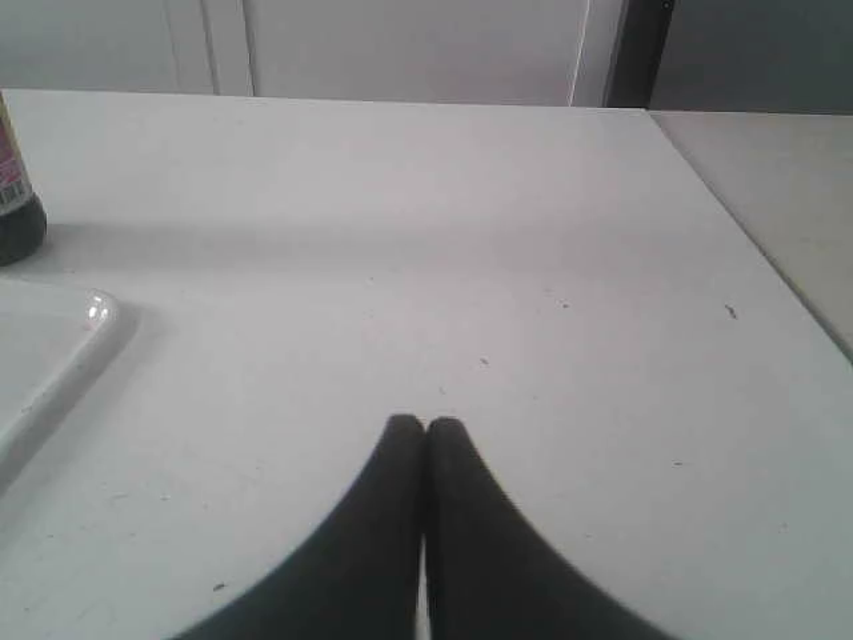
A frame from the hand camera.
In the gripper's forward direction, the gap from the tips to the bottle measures 32 centimetres.
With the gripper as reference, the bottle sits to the left.
